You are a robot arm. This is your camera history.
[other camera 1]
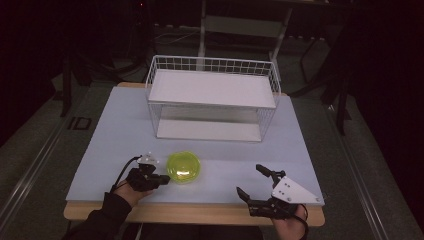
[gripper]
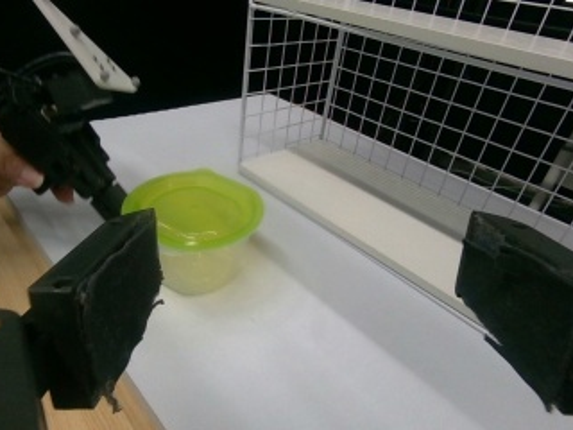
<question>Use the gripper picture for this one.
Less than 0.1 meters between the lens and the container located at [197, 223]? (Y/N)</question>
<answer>N</answer>
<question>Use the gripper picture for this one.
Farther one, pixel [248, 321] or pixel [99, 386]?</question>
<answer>I think pixel [248, 321].</answer>
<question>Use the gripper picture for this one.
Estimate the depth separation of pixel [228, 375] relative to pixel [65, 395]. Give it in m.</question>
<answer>Approximately 0.185 meters.</answer>
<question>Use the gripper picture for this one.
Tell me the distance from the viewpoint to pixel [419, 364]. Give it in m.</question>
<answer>The depth is 0.281 meters.</answer>
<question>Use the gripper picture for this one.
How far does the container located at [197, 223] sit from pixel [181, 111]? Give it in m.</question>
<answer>Looks like 0.375 meters.</answer>
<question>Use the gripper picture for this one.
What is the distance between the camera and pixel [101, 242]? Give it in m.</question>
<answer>Looks like 0.076 meters.</answer>
